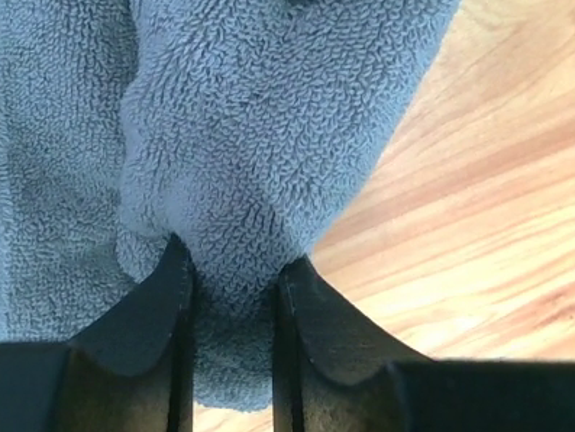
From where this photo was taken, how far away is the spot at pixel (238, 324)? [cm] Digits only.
12.5

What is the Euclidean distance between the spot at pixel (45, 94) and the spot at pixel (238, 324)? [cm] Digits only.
7.5

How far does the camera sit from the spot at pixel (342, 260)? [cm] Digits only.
18.4

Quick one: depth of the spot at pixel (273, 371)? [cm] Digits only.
13.2

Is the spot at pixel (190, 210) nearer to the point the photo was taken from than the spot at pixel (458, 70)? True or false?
true

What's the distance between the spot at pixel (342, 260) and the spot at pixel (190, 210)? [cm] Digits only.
7.5

